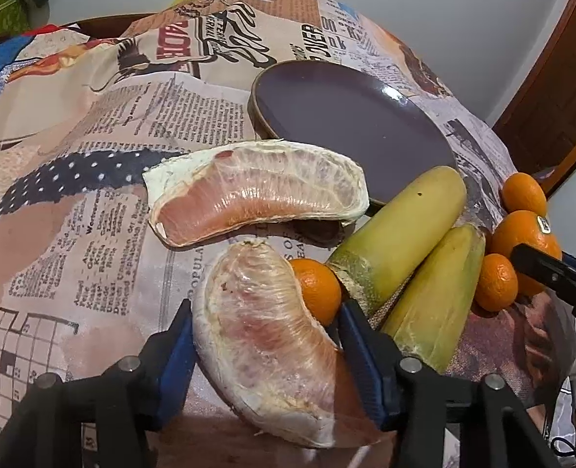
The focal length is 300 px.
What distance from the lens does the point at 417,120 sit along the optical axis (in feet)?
0.910

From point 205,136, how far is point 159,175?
2.06 inches

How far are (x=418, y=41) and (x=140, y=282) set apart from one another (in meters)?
1.900

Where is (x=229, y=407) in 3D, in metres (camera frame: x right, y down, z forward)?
(-0.021, 0.066, 0.098)

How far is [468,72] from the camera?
1565mm

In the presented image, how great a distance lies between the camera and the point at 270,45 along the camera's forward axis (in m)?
0.359

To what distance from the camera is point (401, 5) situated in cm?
118.1

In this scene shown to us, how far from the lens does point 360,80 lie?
0.930 ft

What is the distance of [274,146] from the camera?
0.158m

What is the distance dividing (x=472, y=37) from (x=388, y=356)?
2120mm

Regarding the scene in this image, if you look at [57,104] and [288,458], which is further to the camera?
[57,104]

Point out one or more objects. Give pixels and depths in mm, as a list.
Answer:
- pomelo segment [271,349]: 98 mm

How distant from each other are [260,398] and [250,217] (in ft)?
0.272

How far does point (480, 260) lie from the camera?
145 mm

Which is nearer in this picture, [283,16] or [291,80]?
[291,80]

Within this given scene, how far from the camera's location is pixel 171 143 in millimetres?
167

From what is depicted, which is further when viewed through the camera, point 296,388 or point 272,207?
point 272,207

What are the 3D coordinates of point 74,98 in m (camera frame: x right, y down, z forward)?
(-0.195, -0.125, 0.204)
